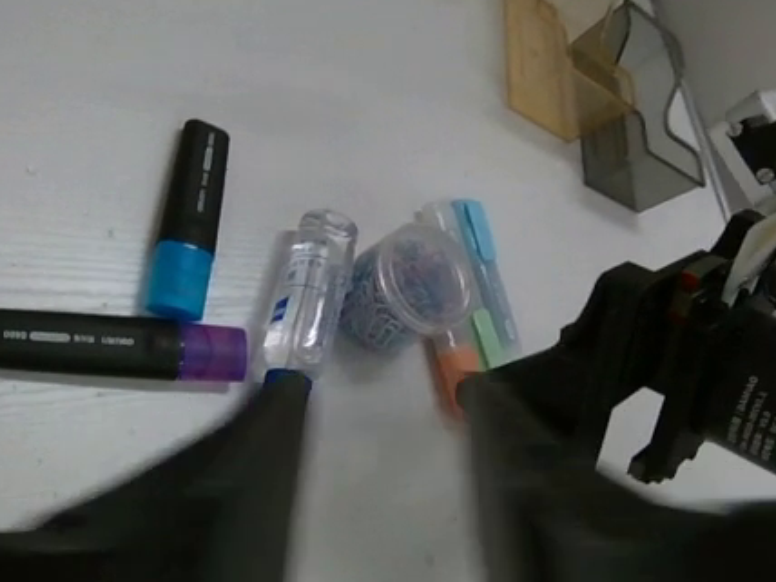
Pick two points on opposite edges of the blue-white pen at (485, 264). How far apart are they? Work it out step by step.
Physical size ~ 9.7 cm
Edge pixels: (466, 200), (510, 345)
Size in pixels = sqrt((510 - 466)**2 + (345 - 200)**2) = 152 px
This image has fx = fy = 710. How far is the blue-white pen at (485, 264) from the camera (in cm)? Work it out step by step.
Distance = focal length * physical size / size in pixels = 710 * 9.7 / 152 = 45.3 cm
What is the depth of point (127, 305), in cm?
31.5
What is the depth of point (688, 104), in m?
0.802
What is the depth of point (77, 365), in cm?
28.3
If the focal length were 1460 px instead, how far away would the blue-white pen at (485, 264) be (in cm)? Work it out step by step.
Distance = focal length * physical size / size in pixels = 1460 * 9.7 / 152 = 93.2 cm
